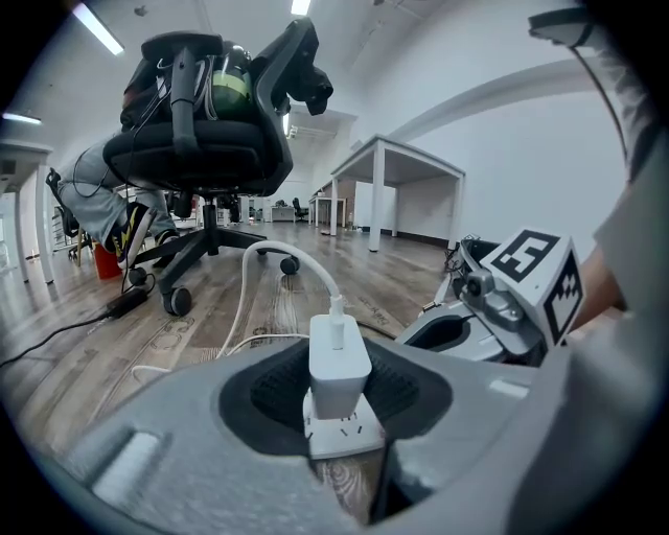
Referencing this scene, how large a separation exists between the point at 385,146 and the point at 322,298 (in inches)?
39.50

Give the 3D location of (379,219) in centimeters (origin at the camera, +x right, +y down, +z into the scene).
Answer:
(29.6, -28.8, 97.7)

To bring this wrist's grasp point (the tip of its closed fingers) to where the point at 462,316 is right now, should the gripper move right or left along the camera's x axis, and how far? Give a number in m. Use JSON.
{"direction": "right", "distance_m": 0.120}

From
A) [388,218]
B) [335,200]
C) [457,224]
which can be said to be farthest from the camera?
[388,218]

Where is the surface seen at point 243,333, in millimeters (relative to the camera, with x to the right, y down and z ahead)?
(-162, 124, 245)

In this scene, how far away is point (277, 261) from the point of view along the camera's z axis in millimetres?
706

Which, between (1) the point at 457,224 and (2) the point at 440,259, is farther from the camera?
(1) the point at 457,224

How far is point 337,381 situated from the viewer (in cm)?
6.7

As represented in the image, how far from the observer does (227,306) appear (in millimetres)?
321

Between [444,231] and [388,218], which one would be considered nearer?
[444,231]

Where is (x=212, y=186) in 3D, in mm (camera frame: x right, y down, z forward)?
(-397, -255, 410)

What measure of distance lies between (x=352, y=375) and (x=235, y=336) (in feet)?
0.840

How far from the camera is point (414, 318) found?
0.313 m

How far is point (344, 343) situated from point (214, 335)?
10.75 inches

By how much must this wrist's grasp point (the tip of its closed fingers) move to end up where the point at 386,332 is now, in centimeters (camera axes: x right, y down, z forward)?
(8.6, 7.1, 15.5)

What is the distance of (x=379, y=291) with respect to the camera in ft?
1.475

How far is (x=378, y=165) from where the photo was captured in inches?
34.02

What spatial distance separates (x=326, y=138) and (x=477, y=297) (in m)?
5.596

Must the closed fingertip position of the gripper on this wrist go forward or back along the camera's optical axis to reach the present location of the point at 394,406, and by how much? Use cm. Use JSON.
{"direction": "back", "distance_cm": 5.0}

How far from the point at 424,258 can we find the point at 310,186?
5430mm

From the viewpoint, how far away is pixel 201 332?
8.89 inches

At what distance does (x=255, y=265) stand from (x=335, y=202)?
4.540 ft

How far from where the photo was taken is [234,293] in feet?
1.275

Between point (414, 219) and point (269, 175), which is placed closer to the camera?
point (269, 175)

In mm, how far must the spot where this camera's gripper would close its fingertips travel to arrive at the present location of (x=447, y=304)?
129

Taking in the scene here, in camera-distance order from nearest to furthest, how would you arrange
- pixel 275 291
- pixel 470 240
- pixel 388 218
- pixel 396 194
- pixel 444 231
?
pixel 275 291, pixel 470 240, pixel 444 231, pixel 396 194, pixel 388 218

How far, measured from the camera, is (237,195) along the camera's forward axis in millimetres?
512
